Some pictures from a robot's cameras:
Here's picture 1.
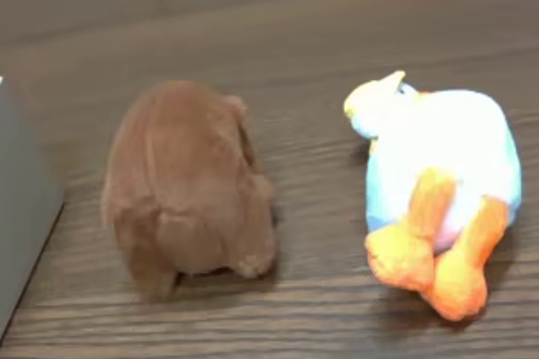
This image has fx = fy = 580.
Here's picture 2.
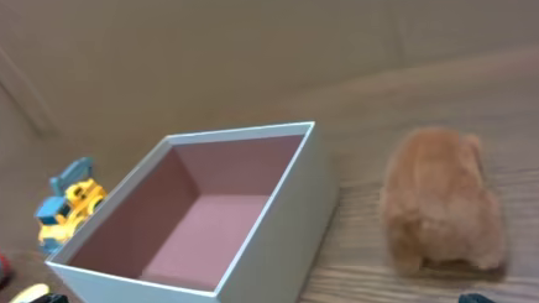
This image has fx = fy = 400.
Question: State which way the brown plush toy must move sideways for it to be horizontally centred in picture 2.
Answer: Left.

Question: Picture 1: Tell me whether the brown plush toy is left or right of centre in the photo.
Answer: Left.

